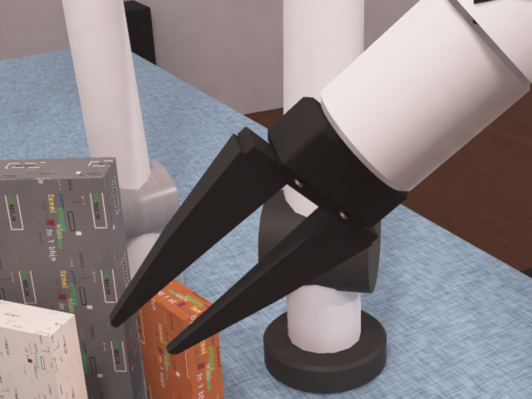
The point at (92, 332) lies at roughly 88.5 cm from the camera.
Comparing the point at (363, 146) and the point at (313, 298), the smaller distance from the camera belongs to the point at (363, 146).
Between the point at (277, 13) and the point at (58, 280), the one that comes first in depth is the point at (58, 280).
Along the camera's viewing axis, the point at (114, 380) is 90.7 cm out.
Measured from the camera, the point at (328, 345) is 98.1 cm away.
